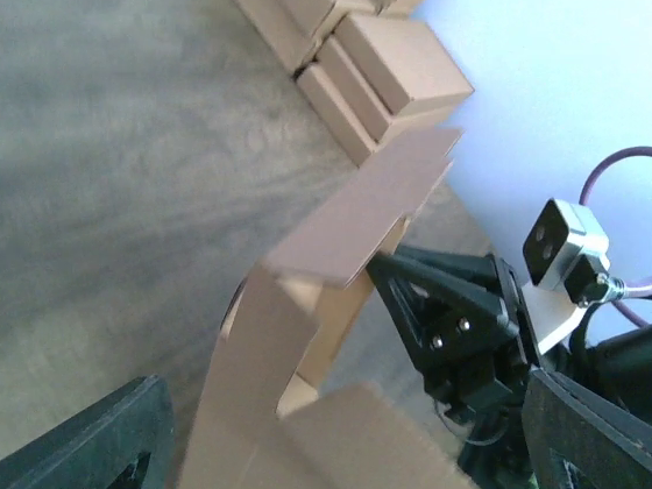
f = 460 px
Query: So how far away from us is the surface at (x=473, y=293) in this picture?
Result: 25.4 cm
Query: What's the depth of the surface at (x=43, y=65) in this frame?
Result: 37.4 cm
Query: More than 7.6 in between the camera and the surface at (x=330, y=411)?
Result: no
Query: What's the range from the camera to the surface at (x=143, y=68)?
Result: 43.6 cm
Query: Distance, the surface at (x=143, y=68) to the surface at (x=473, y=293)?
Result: 37.0 cm
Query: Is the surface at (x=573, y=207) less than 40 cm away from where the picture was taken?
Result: yes
